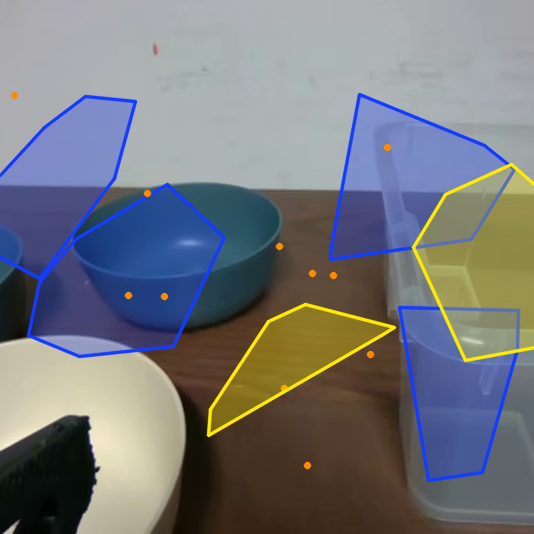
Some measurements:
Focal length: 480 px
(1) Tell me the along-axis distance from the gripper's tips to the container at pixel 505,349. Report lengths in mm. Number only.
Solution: 68
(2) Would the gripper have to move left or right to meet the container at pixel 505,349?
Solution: right
